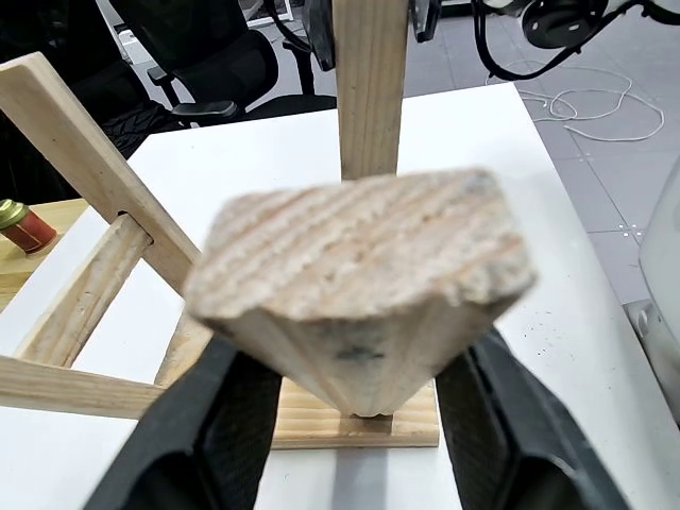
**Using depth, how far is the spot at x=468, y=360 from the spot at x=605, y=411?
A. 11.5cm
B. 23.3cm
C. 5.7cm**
B

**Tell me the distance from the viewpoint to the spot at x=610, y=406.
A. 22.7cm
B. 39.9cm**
A

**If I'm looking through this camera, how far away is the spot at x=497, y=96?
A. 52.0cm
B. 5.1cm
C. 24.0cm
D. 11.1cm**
A

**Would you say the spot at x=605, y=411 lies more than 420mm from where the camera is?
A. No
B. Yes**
A

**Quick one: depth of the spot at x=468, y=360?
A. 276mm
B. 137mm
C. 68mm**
C

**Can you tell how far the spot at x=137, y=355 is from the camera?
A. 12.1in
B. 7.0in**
A

